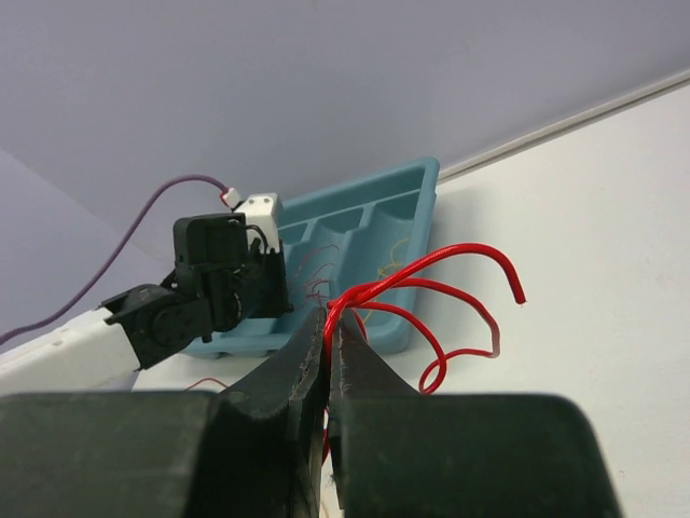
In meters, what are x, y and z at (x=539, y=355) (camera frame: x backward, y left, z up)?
(-0.434, -0.197, -0.096)

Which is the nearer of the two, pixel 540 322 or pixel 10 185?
pixel 540 322

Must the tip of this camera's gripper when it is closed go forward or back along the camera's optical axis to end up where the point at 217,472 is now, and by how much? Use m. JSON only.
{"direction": "back", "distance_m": 0.115}

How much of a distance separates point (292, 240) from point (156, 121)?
30.9 cm

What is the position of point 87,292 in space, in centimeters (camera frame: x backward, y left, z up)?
(-86.0, 52.8, -6.3)

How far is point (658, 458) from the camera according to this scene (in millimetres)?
331

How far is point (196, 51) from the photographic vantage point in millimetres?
627

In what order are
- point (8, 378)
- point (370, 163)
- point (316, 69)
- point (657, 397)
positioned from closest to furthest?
point (8, 378) < point (657, 397) < point (316, 69) < point (370, 163)

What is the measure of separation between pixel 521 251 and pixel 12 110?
2.824ft

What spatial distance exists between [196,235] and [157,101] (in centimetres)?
40.6

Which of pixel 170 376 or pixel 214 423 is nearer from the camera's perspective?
pixel 214 423

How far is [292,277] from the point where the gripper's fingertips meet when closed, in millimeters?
569

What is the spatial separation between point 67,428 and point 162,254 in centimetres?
103.5

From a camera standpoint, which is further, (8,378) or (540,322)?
(540,322)

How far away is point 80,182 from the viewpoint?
2.771ft

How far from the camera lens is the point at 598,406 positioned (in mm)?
375

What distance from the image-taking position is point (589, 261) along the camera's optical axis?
46.9cm

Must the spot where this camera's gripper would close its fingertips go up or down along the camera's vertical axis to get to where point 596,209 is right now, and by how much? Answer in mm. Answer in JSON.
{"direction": "up", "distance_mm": 82}

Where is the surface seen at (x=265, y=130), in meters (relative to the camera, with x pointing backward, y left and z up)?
(-0.717, 0.137, 0.223)

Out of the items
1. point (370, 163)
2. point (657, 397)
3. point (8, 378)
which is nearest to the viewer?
point (8, 378)

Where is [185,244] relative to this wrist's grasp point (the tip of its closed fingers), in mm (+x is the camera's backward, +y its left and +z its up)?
(-259, 150, 36)

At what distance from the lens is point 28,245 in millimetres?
792

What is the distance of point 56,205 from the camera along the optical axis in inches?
33.77

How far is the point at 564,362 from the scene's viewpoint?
16.39 inches

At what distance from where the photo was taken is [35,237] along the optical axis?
2.640 feet

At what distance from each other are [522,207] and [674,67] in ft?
0.945

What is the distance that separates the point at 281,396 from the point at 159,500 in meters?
0.046
